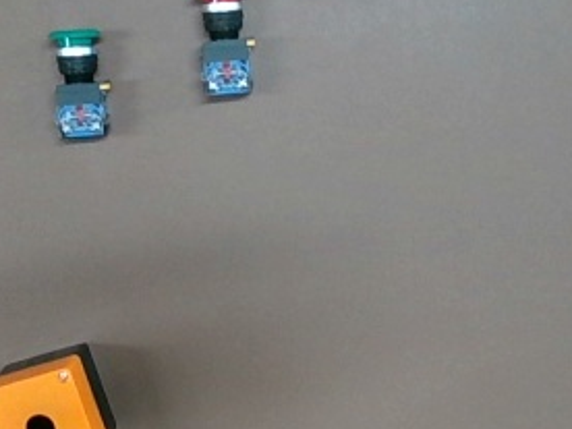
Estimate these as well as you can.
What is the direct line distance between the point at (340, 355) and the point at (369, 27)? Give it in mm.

Measured point to point, the point at (340, 355) and the point at (369, 27) are 255 millimeters apart.

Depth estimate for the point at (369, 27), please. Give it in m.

Relative to the camera, the point at (369, 27) sits at a depth of 0.603 meters.

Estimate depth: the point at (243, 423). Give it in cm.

Looking through the camera, the point at (243, 423) is about 64.8 centimeters away.

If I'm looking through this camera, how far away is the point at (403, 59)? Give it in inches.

The range from the camera to the point at (403, 59) is 23.9 inches.

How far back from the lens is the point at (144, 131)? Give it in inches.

The point at (144, 131) appears at a camera distance of 24.0 inches.

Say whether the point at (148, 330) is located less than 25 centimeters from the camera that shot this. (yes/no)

No

